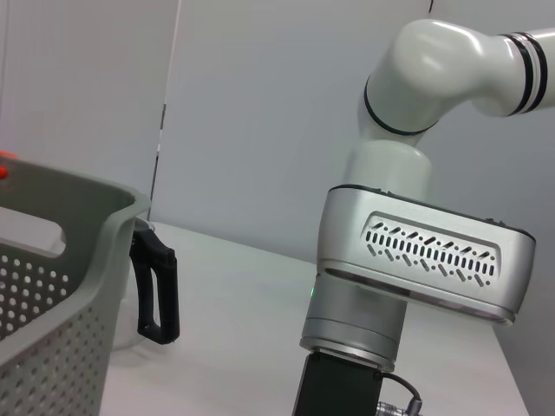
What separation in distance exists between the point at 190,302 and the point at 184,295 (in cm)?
2.0

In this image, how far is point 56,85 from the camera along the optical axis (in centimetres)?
78.0

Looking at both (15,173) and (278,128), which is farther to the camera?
(278,128)

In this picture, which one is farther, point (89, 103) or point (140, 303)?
point (89, 103)

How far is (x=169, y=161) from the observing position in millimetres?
928

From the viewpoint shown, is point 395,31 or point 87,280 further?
point 395,31

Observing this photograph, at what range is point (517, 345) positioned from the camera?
0.883 m

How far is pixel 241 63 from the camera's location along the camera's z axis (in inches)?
34.12

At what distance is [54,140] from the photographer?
813mm

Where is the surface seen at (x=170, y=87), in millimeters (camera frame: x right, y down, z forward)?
(-172, -211, 897)

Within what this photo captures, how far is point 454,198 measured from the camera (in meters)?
0.853

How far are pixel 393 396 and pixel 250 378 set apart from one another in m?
0.152

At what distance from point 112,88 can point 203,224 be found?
0.274 meters

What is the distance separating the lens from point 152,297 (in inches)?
20.59

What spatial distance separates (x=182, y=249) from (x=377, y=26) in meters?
0.461

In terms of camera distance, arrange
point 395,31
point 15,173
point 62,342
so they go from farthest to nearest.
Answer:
point 395,31, point 15,173, point 62,342

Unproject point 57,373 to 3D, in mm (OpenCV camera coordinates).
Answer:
(-110, 83, 274)

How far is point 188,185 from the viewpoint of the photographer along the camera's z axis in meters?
0.932

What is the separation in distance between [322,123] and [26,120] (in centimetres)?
45.0

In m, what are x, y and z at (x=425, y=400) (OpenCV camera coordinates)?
(0.160, 0.198, 0.557)

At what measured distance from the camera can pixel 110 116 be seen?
0.855 m

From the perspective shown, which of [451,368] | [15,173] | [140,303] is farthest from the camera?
[451,368]

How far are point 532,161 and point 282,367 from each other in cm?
52.6
